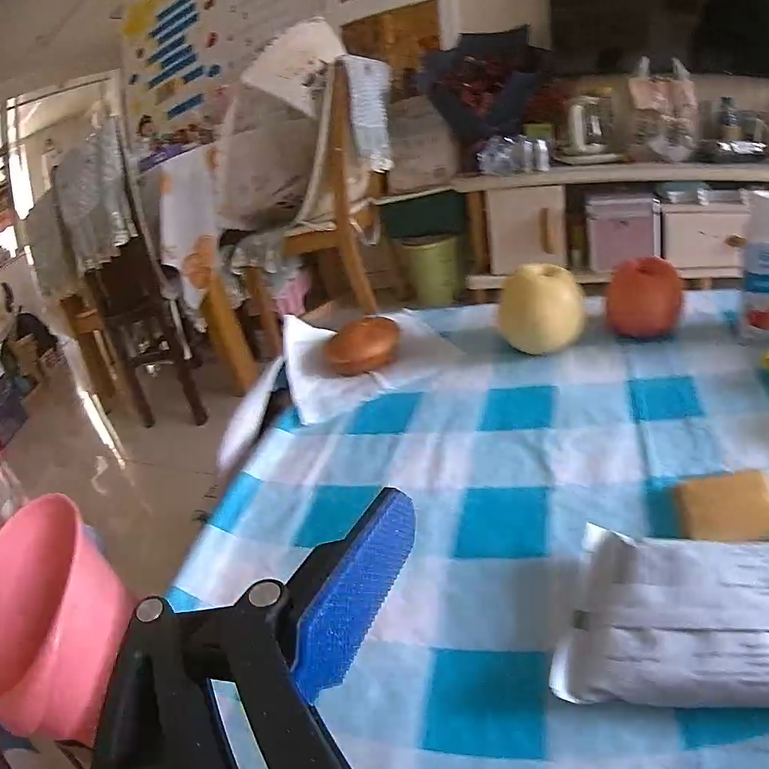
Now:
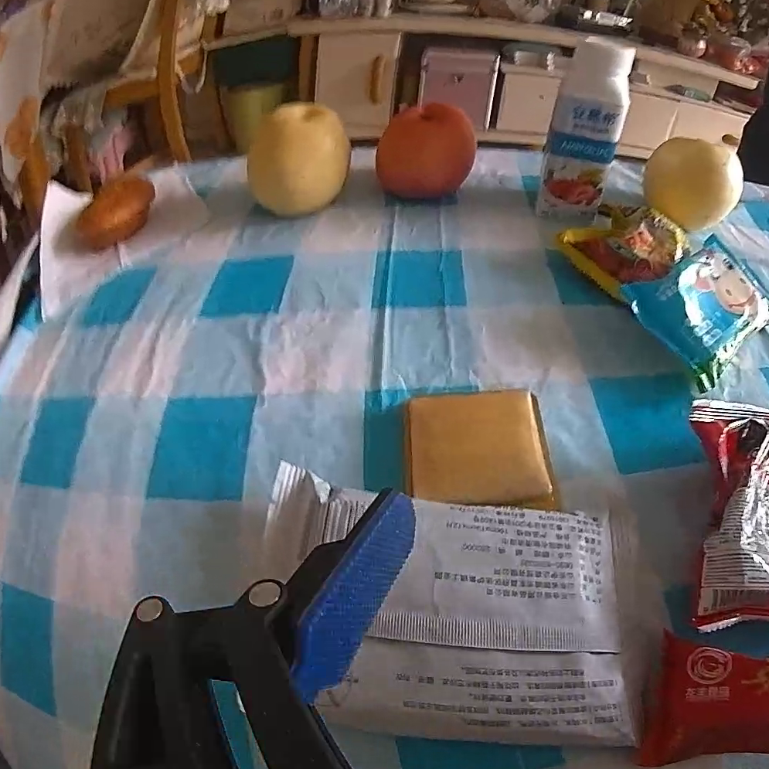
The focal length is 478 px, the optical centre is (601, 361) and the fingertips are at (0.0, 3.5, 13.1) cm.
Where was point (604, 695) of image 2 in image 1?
out of view
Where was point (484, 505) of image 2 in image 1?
[748, 542]
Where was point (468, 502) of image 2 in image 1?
[736, 540]
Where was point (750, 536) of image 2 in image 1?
out of view
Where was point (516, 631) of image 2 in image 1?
out of view
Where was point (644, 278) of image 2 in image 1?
out of view
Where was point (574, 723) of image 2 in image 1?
out of view
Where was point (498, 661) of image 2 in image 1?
[766, 639]
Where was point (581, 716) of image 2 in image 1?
out of view
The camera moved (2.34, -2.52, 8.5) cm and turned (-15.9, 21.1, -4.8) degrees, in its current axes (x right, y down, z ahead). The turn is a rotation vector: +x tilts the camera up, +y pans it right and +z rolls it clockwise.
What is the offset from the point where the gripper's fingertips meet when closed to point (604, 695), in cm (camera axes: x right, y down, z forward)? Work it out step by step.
Same point in image 1: out of view, so can't triangulate
Estimated depth ≈ 12.9 cm
Right of the camera ≈ 0.1 cm
Down from the camera ≈ 11.0 cm
From the fingertips = (right, down, depth) − fingertips = (0.1, 11.0, 12.9) − (0.0, 3.5, 13.1) = (0.1, 7.5, -0.2) cm
Would closing now pinch that exact spot? no
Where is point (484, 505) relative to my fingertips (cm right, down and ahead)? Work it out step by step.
Same point in image 1: (748, 542)
Lens distortion: too large to triangulate
Estimated depth ≈ 16.7 cm
Right of the camera ≈ -4.3 cm
Down from the camera ≈ 5.3 cm
From the fingertips = (right, down, depth) − fingertips = (-4.3, 5.3, 16.7) − (0.0, 3.5, 13.1) = (-4.3, 1.8, 3.6) cm
Would closing now pinch that exact spot? no
